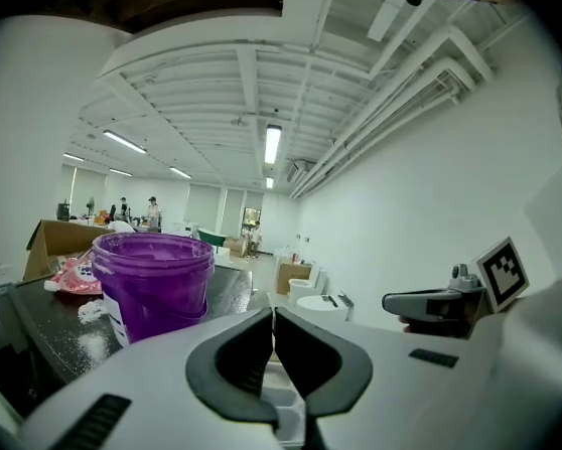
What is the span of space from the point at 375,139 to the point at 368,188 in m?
0.631

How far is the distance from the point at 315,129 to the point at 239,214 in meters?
3.281

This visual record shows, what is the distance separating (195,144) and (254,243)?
3.189 meters

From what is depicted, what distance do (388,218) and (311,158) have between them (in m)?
2.189

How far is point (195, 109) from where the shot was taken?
1819 millimetres

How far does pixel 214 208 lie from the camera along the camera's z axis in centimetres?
445.2

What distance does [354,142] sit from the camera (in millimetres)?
1728

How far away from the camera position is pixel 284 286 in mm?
2818

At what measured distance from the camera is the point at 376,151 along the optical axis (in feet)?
5.746

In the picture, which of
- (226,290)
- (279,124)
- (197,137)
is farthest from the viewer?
(197,137)

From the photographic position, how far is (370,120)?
132.0 cm

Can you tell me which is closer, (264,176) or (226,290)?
(226,290)

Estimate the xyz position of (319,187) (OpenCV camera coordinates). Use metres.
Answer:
(1.001, -0.964, 3.838)

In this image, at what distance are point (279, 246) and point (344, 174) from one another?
2.999 metres

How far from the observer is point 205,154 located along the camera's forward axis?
11.365 ft

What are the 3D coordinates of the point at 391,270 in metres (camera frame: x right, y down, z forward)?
(1.078, 0.426, 1.276)

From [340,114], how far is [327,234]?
2.056m

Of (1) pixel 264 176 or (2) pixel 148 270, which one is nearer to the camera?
(2) pixel 148 270

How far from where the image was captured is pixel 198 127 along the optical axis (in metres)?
2.325

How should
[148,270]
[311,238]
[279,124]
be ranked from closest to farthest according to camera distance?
[148,270]
[279,124]
[311,238]

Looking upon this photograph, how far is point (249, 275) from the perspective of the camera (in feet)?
1.903

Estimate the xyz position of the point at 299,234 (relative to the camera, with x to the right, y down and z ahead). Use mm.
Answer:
(599, 290, 4847)

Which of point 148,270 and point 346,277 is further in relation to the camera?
point 346,277
